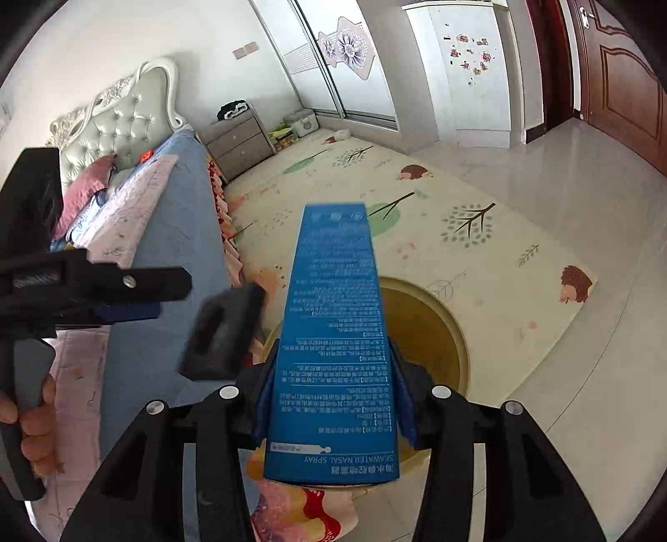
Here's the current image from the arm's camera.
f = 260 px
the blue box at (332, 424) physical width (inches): 2
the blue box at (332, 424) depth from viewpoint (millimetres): 79
